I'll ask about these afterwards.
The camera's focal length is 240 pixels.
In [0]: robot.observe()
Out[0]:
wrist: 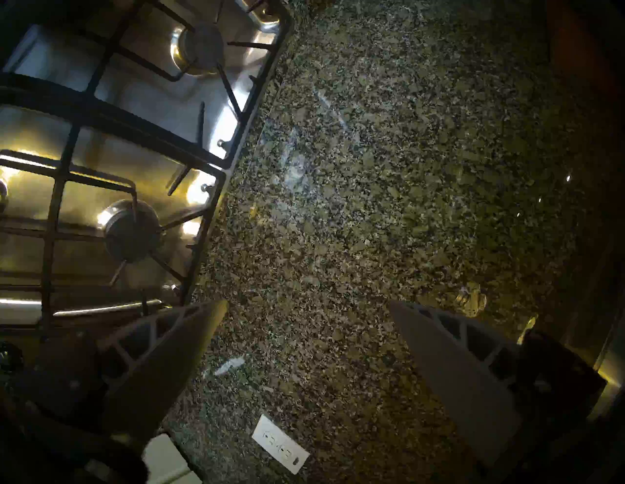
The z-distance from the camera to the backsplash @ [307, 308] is 39 cm.
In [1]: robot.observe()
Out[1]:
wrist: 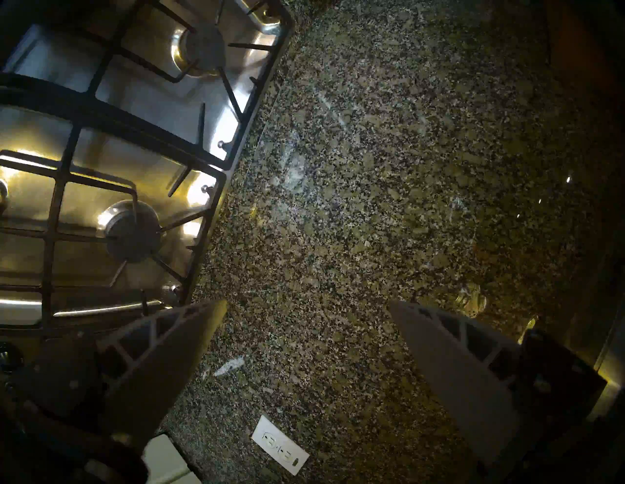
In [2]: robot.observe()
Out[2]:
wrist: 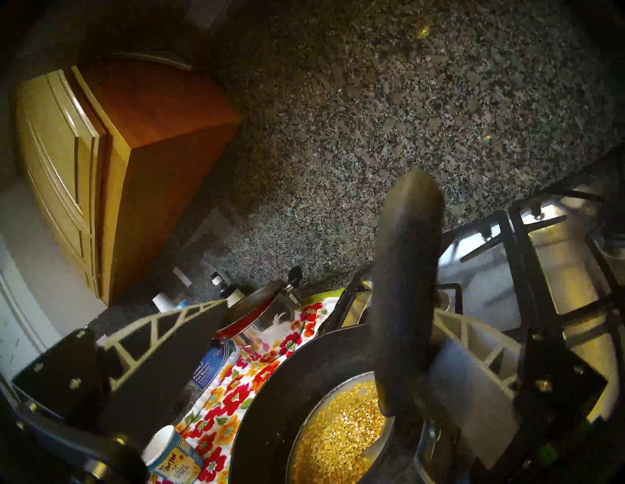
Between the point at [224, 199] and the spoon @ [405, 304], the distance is 71 cm.
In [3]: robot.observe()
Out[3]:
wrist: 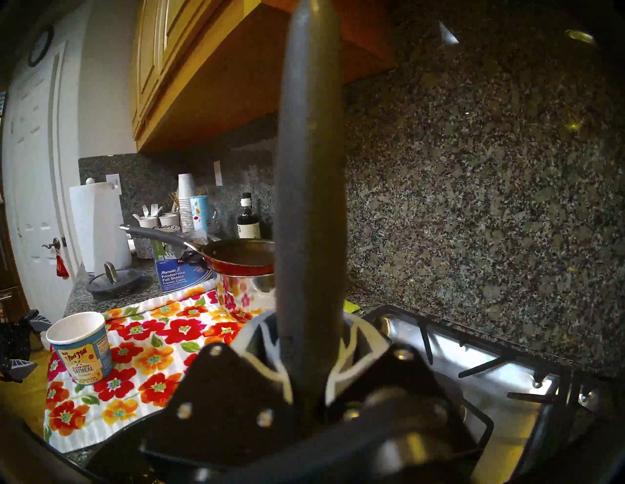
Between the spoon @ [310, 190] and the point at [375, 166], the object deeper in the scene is the point at [375, 166].
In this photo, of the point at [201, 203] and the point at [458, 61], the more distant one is the point at [201, 203].
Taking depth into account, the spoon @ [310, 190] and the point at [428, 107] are 42 cm apart.
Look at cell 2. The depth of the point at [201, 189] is 72 cm.
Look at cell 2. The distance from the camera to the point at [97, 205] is 47 cm.
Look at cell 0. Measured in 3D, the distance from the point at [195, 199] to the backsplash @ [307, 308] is 26 cm.
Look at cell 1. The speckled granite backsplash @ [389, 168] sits 34 cm from the camera.
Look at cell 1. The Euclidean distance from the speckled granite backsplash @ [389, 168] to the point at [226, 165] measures 27 cm.
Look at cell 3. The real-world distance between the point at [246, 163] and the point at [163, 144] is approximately 53 cm.
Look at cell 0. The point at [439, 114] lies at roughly 31 cm from the camera.
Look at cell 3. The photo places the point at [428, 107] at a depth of 36 cm.
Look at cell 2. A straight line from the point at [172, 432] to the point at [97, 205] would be 49 cm long.
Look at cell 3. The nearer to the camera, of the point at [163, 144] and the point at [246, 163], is the point at [246, 163].
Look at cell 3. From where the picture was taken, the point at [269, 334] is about 9 cm away.
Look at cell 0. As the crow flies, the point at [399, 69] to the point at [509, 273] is 34 cm.
